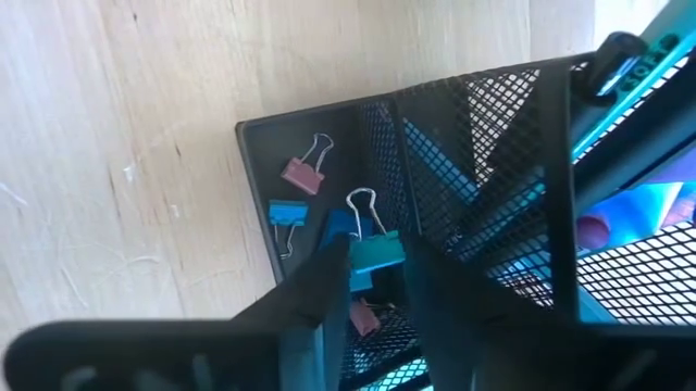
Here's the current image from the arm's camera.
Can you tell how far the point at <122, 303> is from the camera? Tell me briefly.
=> 12.6 centimetres.
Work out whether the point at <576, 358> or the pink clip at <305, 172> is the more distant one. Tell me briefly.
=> The pink clip at <305, 172> is further.
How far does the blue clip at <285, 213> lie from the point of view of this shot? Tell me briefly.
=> Maybe 14.3 centimetres.
